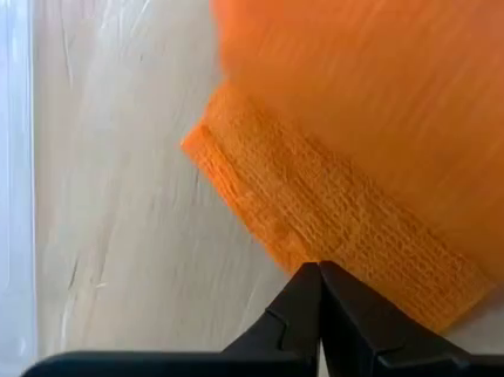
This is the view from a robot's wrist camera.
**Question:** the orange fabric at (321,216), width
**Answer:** 0.035 meters

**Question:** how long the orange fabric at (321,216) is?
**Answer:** 0.099 meters

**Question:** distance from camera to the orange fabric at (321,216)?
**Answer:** 0.115 meters

